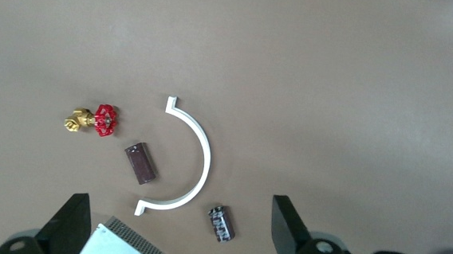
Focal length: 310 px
- the white curved strip near (x=145, y=203) forward separation from the fingertips along the tool axis: 31.1 centimeters.
- the brown capacitor near (x=136, y=153) distance (gripper tips): 33.4 centimeters.
- the white curved strip near (x=145, y=203) left-right relation to gripper: Left.
